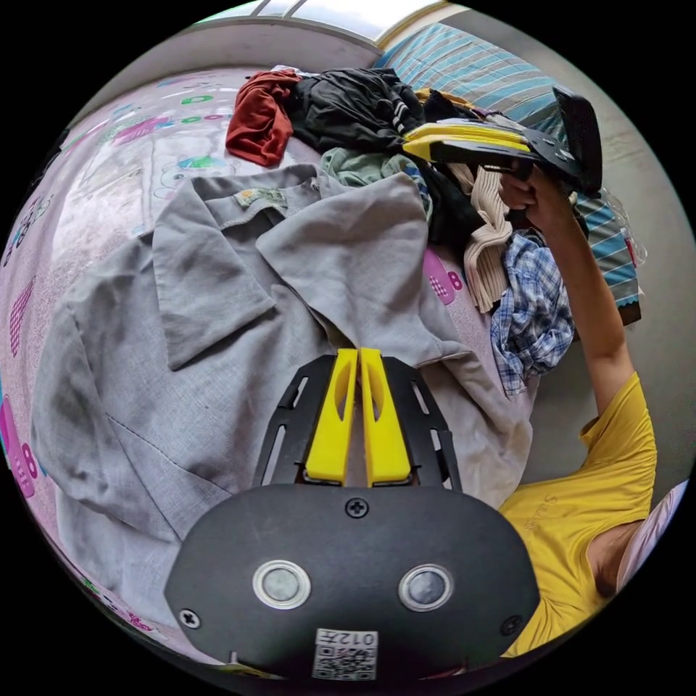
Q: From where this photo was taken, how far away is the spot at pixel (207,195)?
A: The distance between the camera and the spot at pixel (207,195) comes out to 16.8cm.
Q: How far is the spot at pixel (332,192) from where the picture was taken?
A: The spot at pixel (332,192) is at a depth of 22.8cm.
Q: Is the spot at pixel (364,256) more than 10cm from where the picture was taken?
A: yes
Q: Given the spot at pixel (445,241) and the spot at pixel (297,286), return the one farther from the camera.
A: Between the spot at pixel (445,241) and the spot at pixel (297,286), the greater distance from the camera belongs to the spot at pixel (445,241).
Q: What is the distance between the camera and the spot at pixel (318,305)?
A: The z-distance from the camera to the spot at pixel (318,305) is 20.6cm.
